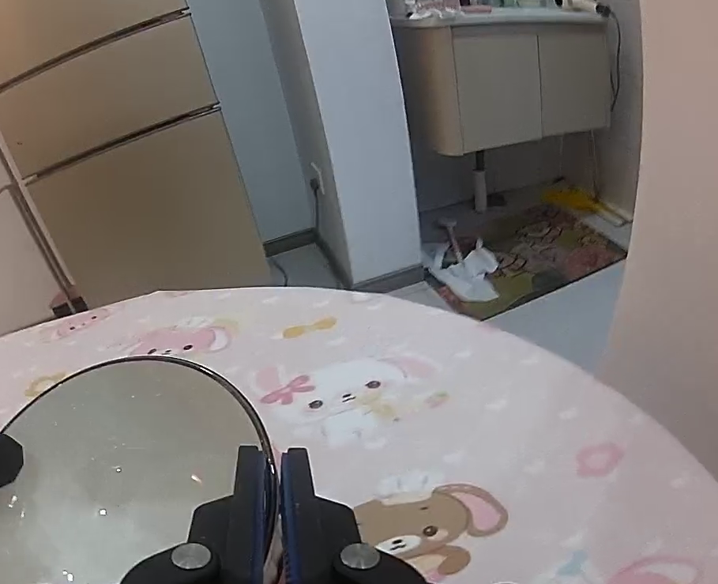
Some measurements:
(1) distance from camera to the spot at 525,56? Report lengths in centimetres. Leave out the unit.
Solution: 130.8
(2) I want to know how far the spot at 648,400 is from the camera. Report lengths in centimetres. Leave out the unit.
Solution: 38.4
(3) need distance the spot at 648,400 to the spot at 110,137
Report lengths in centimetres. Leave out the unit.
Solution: 113.8
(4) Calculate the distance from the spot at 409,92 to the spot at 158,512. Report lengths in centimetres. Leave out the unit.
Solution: 144.8
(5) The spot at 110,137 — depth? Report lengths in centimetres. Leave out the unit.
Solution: 99.4
